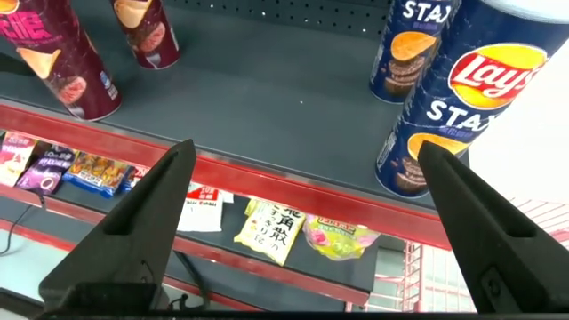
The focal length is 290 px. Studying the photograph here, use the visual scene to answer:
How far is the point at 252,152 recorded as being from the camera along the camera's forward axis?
1.138 ft

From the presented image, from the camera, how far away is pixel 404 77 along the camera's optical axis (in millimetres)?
361

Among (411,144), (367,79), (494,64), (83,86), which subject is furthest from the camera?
(367,79)

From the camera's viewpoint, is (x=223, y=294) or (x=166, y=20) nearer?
(x=166, y=20)

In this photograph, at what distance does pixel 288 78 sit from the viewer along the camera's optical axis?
42.8 centimetres

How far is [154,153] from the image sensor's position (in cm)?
36.0

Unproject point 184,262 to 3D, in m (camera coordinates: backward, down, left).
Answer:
(-1.080, 0.373, 0.365)

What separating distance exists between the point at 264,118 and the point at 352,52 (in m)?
0.201

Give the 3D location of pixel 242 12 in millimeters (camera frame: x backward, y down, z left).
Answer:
(-523, -267, 74)

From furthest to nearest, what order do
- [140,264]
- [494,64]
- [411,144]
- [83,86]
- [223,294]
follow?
[223,294] → [83,86] → [411,144] → [494,64] → [140,264]

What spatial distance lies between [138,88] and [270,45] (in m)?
0.214

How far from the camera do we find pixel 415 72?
352 millimetres

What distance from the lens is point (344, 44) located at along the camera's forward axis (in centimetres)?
48.2

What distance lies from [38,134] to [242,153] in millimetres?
295

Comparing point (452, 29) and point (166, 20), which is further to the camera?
point (166, 20)

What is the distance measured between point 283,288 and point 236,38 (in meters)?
0.856

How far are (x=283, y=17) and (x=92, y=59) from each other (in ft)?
1.015

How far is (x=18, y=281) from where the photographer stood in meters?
1.125

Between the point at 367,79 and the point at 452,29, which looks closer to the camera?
the point at 452,29

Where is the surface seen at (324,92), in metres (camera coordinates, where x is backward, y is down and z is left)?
(-0.410, -0.096, -0.058)

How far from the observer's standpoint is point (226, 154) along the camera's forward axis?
0.346 m

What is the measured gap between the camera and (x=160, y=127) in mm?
372

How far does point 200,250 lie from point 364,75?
56.3 cm
